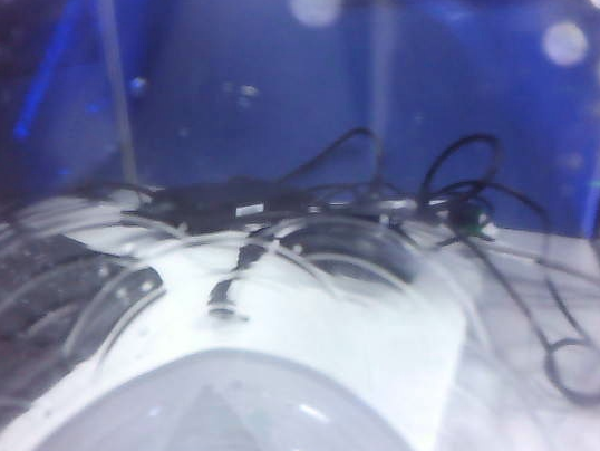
Length of the straight line joining pixel (x=447, y=288) and pixel (x=271, y=82), in meters?

0.357 m.

depth from camera for pixel (x=447, y=288)
(Unit: meters)

0.348 m.

Does pixel (x=46, y=378) or pixel (x=398, y=56) sit farther from the camera?

Pixel (x=398, y=56).

distance pixel (x=46, y=378) and pixel (x=325, y=105)
(Unit: meters)

0.427 m.

does the camera sit more than 0.26 m from pixel (x=271, y=82)
Write 1 for yes and 0 for no.

1

Could you estimate how far pixel (x=379, y=255) is from the camera, in meters?

0.370 m.

Give me the range from the camera to pixel (x=325, y=105). (Unit: meters)

0.588 m.

